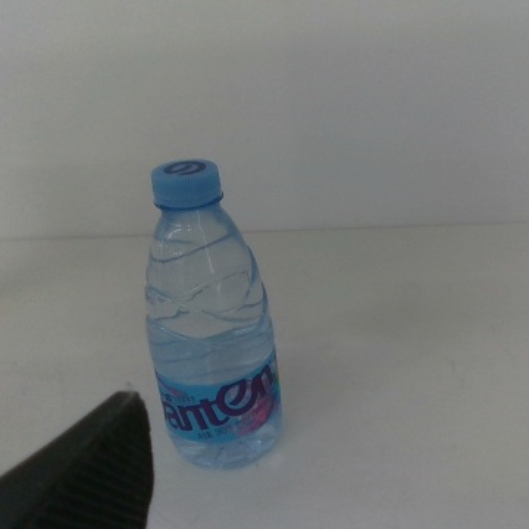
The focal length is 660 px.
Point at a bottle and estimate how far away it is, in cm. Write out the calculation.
Pixel: (210, 337)
Edges: (185, 160), (229, 466)
Size in the image = √((229 - 185)² + (466 - 160)²) = 309 px
Actual size ≈ 16.5 cm
Distance from the camera = focal length × actual size / size in the image = 660 × 16.5 / 309 = 35.2 cm
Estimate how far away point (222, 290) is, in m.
0.323
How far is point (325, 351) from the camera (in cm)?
46.4
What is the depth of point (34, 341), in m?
0.499
